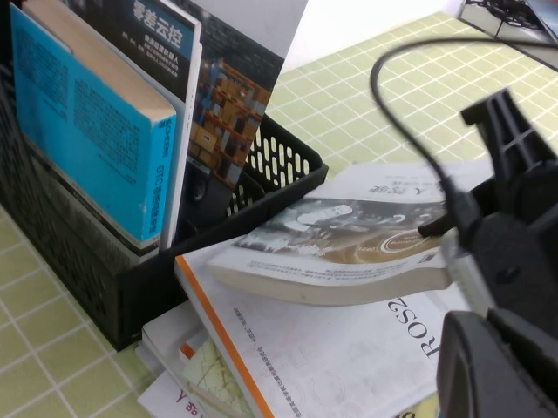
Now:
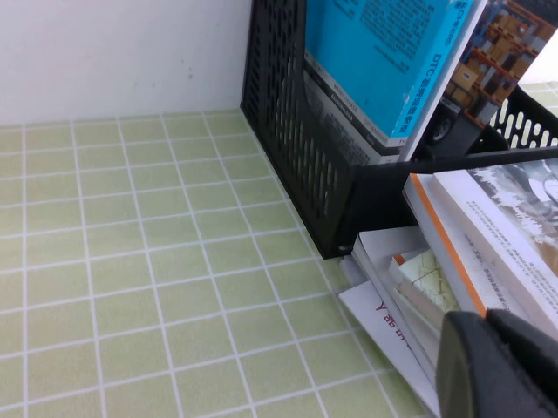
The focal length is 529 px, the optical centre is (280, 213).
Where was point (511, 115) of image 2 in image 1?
[265, 139]
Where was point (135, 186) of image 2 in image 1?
out of view
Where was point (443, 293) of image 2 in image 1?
[227, 385]
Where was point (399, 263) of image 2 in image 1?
[186, 355]
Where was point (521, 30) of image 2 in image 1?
[242, 94]
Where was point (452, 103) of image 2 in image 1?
[201, 164]
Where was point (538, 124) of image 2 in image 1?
[289, 148]
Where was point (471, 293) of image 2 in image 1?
[248, 385]
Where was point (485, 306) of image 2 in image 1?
[263, 395]
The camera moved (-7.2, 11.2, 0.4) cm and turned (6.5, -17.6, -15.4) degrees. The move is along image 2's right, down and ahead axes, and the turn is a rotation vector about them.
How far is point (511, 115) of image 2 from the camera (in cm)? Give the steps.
Same point in image 1: (265, 139)
Lens distortion: small
Without the rotation = (265, 139) rotated by (-6.5, 17.6, 15.4) degrees = (442, 218)
Shift in y = 218 − 115 = 103 px
Pixels from centre = 218 − 213 = 5 px
Depth = (focal length × move down − pixels from centre × move ahead) / shift = (529 × 11.2 − 5 × 0.4) / 103 = (5924.8 − 2) / 103 = 5922.8 / 103 = 57.5 cm
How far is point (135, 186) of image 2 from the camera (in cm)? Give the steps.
Same point in image 1: out of view, so can't triangulate
Depth ≈ 52.1 cm
